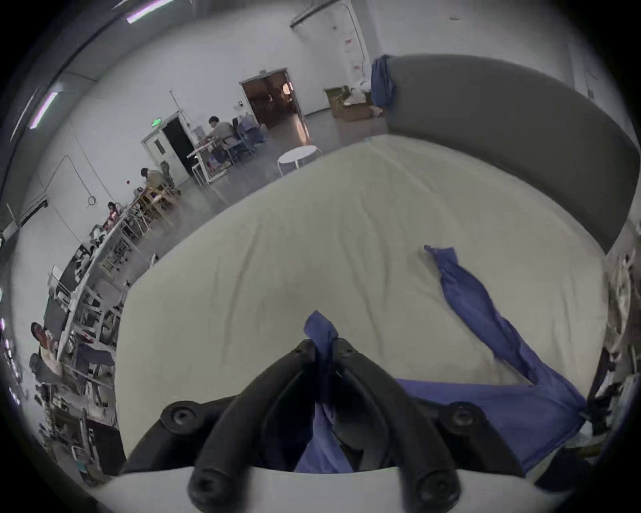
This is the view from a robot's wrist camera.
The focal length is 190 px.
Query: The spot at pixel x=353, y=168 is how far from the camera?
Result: ~78.6 cm
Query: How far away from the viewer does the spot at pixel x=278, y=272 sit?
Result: ~50.8 cm
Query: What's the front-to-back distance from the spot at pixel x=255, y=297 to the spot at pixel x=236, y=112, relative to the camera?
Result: ~396.9 cm
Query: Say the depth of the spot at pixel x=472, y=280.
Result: ~31.5 cm
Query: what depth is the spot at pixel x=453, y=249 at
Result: ~38.6 cm
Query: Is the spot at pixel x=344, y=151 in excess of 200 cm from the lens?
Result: No
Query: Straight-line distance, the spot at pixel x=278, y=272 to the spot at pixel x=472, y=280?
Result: ~47.4 cm
